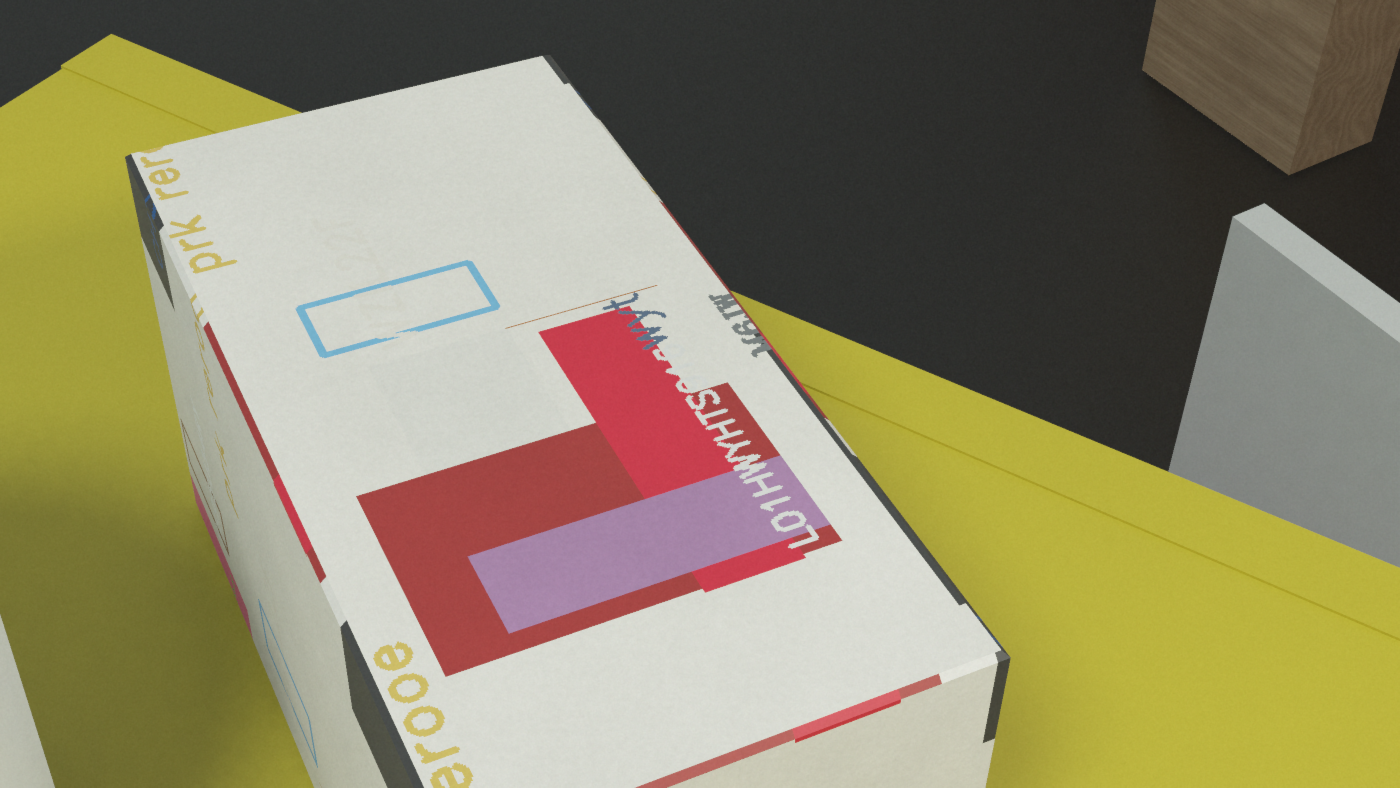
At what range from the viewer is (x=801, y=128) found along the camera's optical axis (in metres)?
2.636

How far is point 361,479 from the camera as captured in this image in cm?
23.1

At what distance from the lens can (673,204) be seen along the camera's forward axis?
8.229 feet

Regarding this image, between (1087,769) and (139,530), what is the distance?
151 millimetres

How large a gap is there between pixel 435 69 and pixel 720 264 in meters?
0.559

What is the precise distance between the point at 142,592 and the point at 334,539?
0.321ft

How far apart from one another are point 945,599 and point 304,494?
0.073 meters

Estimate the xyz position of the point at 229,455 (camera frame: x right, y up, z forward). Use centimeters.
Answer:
(-6.1, -0.8, 26.4)

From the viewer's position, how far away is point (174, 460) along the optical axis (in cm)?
33.1

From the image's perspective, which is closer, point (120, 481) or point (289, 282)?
point (289, 282)

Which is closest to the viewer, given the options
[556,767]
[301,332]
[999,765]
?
[556,767]

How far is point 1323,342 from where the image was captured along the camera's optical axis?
90.4 cm

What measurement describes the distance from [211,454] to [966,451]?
125mm

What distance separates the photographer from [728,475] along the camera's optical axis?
233 mm

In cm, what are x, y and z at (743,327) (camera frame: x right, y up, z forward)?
(0.5, 0.8, 25.2)

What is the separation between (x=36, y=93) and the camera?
0.408 m

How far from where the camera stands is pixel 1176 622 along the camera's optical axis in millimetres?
310

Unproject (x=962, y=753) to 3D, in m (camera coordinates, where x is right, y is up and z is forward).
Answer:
(0.029, -0.040, 0.223)

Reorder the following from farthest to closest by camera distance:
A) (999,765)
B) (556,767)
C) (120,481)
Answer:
1. (120,481)
2. (999,765)
3. (556,767)

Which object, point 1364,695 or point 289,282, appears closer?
point 289,282

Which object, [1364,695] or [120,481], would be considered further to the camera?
[120,481]

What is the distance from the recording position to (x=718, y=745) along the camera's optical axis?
0.670ft

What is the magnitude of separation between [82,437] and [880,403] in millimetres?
134
